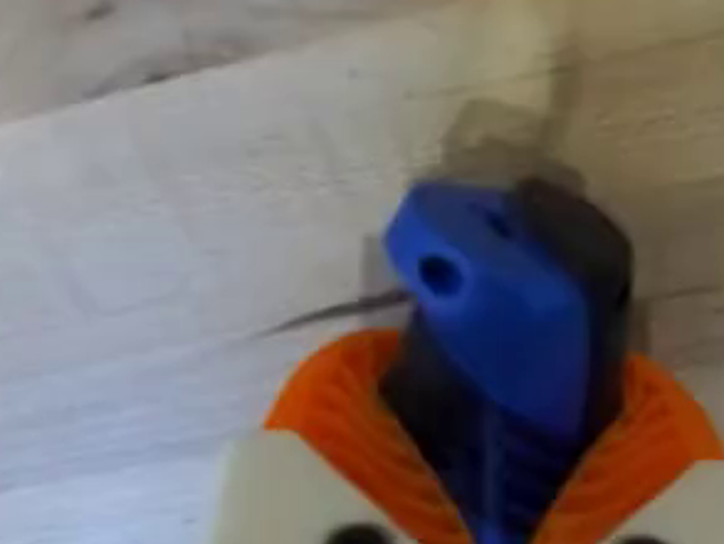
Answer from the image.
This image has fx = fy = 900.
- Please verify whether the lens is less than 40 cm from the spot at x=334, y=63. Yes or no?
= Yes
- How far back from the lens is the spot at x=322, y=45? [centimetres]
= 19.1
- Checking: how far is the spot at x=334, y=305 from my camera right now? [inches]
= 8.7
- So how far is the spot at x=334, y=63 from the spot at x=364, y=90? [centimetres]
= 0.8
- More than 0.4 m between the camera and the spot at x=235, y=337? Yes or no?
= No
